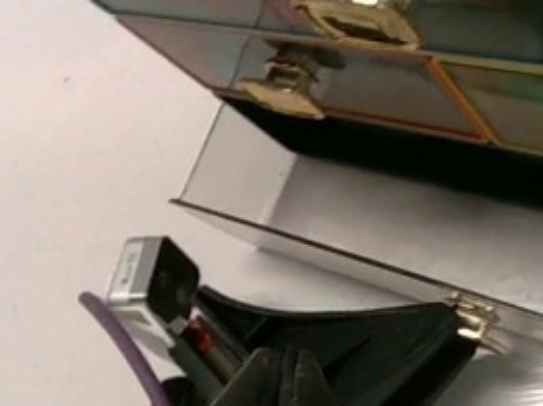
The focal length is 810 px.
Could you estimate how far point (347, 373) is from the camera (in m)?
0.335

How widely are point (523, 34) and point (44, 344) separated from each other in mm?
418

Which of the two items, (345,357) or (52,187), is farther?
(52,187)

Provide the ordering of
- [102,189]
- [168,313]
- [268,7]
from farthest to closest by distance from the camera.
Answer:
[102,189]
[168,313]
[268,7]

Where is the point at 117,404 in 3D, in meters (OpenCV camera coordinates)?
(-0.096, 0.126, 0.501)

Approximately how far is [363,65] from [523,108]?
2.38 inches

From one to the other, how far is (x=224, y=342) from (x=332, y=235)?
0.384 feet

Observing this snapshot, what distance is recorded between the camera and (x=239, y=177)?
0.511 meters

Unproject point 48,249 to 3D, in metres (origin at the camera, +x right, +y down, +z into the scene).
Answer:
(-0.158, 0.034, 0.588)

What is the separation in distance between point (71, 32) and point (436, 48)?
45.5 centimetres

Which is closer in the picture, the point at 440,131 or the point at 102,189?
the point at 440,131

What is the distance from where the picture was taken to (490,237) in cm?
40.4

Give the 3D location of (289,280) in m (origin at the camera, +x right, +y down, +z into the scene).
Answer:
(0.010, 0.045, 0.462)

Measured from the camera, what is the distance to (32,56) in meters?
0.681

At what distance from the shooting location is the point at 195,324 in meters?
0.377

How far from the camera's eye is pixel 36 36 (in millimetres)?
689

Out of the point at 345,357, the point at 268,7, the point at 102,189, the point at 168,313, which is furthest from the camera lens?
the point at 102,189

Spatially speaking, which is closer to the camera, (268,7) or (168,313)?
(268,7)

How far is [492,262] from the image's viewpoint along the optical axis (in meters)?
0.399

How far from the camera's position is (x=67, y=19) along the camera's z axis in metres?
0.672

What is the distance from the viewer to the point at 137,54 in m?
0.609

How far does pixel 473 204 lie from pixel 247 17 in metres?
0.170

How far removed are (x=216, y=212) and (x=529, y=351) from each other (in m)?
0.197
